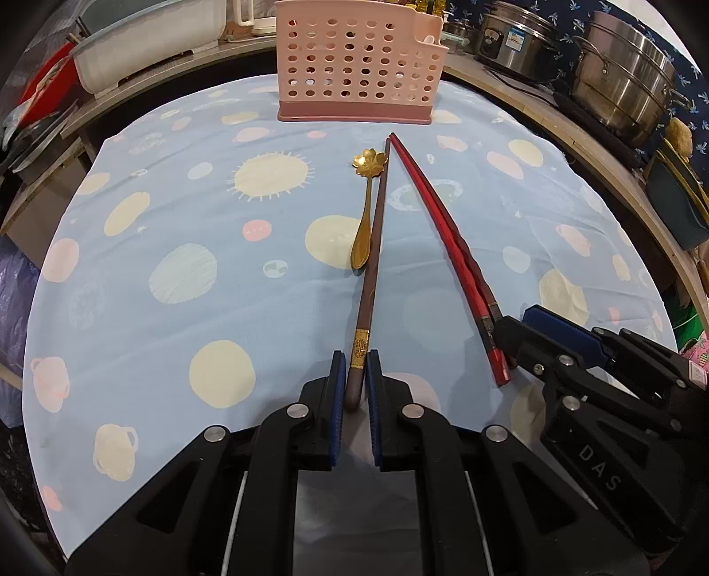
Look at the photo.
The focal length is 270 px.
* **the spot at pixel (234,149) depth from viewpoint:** 0.219 meters
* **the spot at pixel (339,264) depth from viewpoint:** 0.157 meters
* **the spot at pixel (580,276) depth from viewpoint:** 0.172 meters
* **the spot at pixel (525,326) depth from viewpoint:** 0.113 meters
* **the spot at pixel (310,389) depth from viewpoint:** 0.092 meters
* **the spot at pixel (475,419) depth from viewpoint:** 0.115 meters
